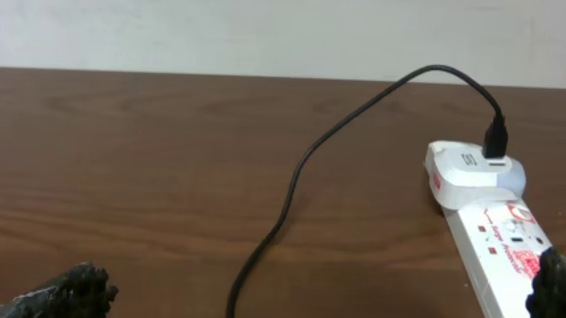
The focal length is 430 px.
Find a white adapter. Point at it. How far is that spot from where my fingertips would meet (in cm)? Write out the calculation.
Where the fingertips would meet: pixel (306, 300), depth: about 9.5 cm
White adapter: pixel (477, 184), depth: about 32.9 cm
Forward = object depth - fingertip depth = 32.9 - 9.5 = 23.4 cm
Right of the fingertips: about 13.1 cm
Down from the fingertips: about -0.2 cm
Straight-line distance = sqrt(forward^2 + right^2 + down^2) = sqrt(23.4^2 + 13.1^2 + (-0.2)^2) = 26.8 cm
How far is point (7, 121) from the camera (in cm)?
48.8
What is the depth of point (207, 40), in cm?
59.7
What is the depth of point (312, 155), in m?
0.447
